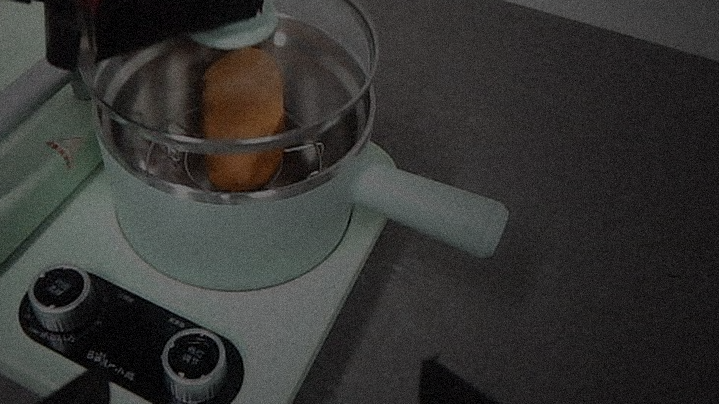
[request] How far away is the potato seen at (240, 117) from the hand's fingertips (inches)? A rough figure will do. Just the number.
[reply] 10
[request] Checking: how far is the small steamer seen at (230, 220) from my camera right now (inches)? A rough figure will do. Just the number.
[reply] 13
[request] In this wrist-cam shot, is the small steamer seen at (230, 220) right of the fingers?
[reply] no
